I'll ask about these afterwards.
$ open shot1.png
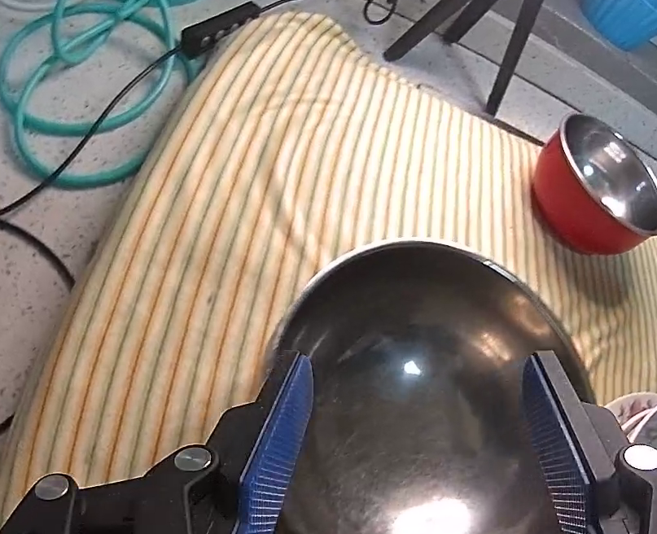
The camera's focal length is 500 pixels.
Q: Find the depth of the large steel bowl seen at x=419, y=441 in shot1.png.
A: Approx. 19.6 cm
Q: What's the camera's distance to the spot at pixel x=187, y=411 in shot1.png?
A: Approx. 20.9 cm
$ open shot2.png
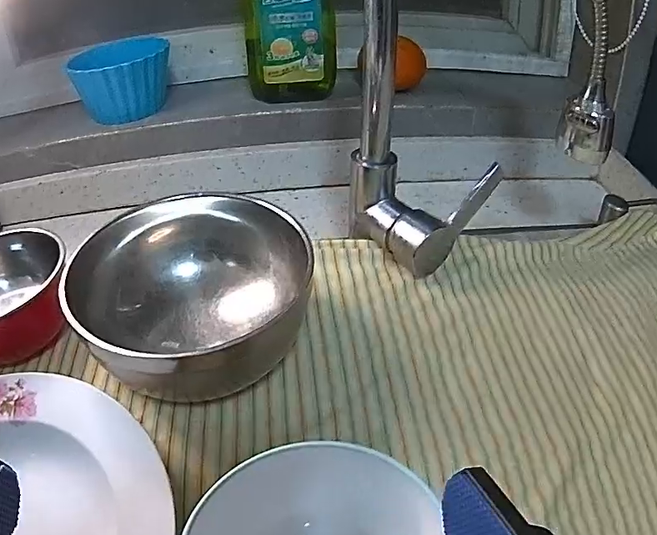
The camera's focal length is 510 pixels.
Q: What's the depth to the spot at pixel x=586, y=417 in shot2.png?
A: Approx. 29.1 cm
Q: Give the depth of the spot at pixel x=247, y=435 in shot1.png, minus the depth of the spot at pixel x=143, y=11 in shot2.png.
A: -43.3 cm
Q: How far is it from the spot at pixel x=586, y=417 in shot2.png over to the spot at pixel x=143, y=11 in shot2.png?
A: Approx. 58.9 cm
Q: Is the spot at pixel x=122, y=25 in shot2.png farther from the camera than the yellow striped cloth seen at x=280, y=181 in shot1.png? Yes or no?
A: Yes
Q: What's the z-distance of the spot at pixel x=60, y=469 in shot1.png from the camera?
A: Approx. 17.6 cm
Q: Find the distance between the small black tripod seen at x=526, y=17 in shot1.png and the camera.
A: Approx. 34.4 cm
